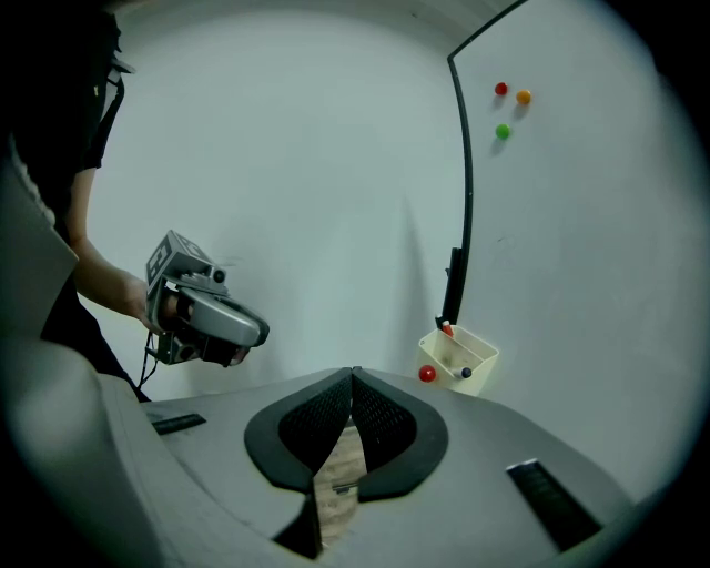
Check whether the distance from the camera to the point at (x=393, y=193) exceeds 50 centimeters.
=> Yes.
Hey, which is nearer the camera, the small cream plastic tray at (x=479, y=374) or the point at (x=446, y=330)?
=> small cream plastic tray
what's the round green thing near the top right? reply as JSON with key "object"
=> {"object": "magnet"}
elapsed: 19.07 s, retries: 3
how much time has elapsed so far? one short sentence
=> 19.07 s has elapsed.
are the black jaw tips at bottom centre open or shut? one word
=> shut
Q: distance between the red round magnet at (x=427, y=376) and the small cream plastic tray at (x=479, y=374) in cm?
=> 8.8
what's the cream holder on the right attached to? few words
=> the whiteboard
